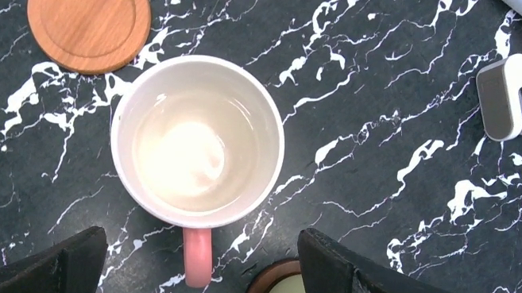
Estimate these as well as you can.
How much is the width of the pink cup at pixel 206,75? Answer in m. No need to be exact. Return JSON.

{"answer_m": 0.08}

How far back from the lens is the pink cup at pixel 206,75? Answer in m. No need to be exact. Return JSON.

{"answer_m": 0.17}

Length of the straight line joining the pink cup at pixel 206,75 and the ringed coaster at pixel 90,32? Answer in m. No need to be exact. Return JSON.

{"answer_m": 0.14}

